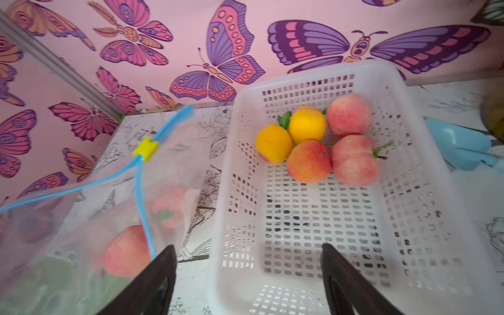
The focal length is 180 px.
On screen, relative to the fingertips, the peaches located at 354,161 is higher.
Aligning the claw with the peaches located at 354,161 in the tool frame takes 15.6 cm right and 3.6 cm down.
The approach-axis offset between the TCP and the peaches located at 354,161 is 16.8 cm.
